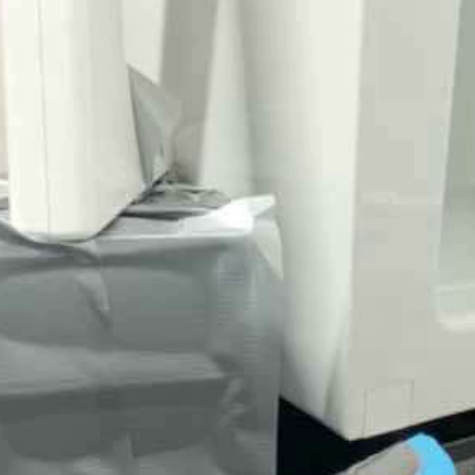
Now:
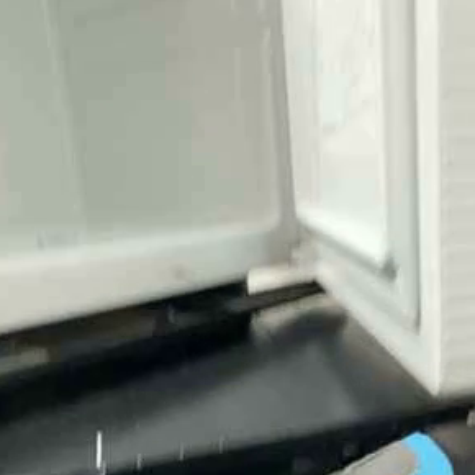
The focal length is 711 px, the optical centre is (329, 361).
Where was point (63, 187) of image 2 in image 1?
[462, 155]
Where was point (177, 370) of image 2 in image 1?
out of view
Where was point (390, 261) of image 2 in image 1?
out of view
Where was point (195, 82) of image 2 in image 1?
out of view
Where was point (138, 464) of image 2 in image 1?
out of view
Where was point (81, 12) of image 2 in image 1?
out of view
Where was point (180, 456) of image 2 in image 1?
out of view
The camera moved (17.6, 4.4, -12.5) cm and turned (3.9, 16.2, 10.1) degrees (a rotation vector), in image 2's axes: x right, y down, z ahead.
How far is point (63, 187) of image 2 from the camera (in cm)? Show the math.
In image 1: (462, 155)
Lens distortion: small
With the camera's turn undone = (462, 155) rotated by (-3.9, -16.2, -10.1) degrees = (227, 206)
Shift in x = 227 − 63 = 164 px
Pixels from centre = 227 − 329 = -102 px
Depth = (focal length × move right − pixels from centre × move ahead) / shift = (711 × 17.6 − (-102) × (-12.5)) / 164 = (12513.6 − 1275) / 164 = 11238.6 / 164 = 68.5 cm
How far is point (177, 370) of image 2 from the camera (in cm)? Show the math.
In image 1: out of view, so can't triangulate
Depth by eye ≈ 42.8 cm
